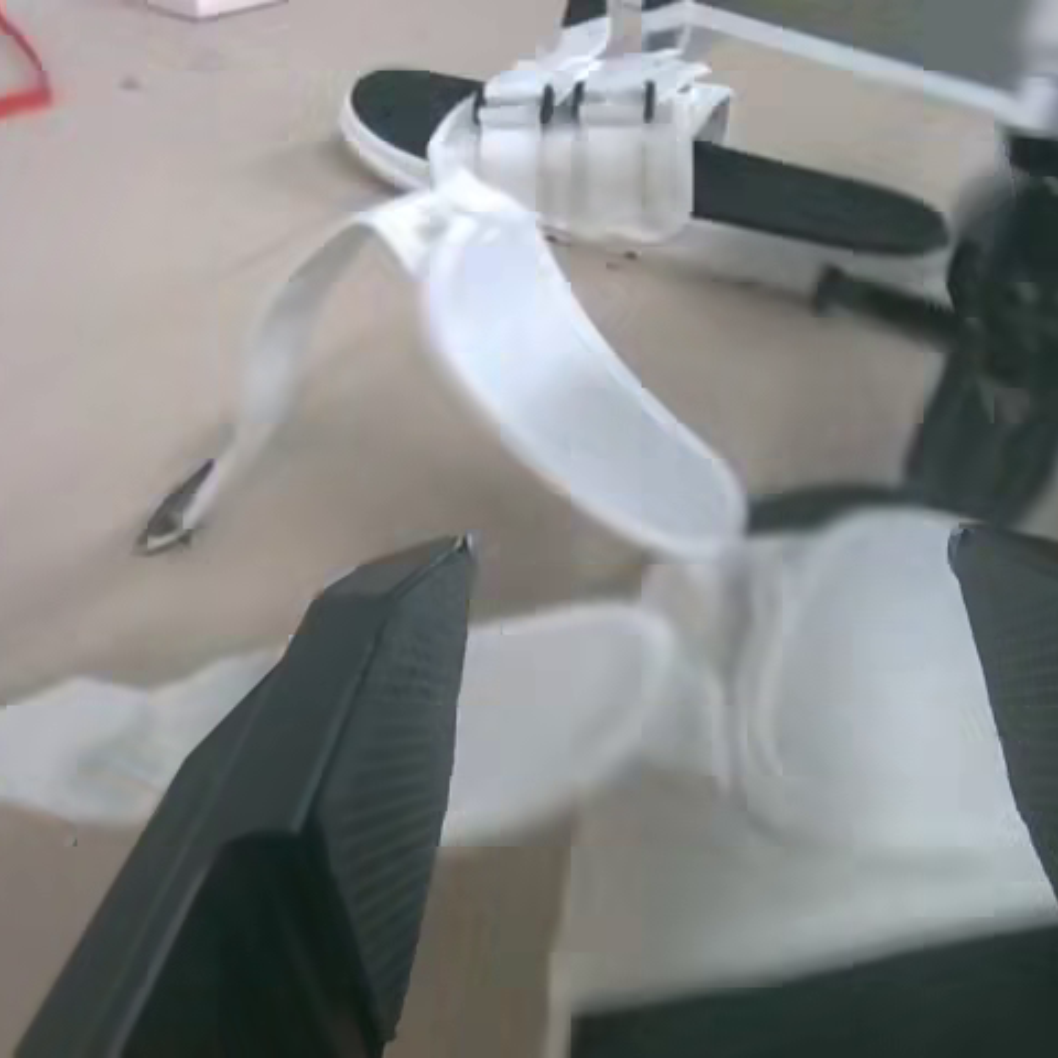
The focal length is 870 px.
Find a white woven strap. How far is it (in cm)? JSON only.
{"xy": [585, 142], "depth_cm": 32.7}
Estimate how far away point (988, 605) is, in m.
0.095
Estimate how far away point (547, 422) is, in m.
0.165
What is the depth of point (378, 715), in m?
0.068
